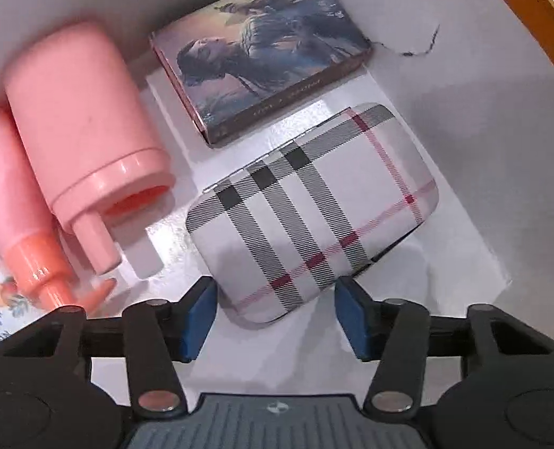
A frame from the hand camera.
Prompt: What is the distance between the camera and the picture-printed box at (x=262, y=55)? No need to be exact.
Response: Close to 16 cm.

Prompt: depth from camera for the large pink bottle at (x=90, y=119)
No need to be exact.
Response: I'd say 13 cm.

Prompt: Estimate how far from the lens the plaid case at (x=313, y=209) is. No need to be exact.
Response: Depth: 16 cm.

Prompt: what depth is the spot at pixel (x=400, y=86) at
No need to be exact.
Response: Around 17 cm.

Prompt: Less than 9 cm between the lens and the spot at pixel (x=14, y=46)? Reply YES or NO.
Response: NO

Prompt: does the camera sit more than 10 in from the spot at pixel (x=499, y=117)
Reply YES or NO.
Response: NO

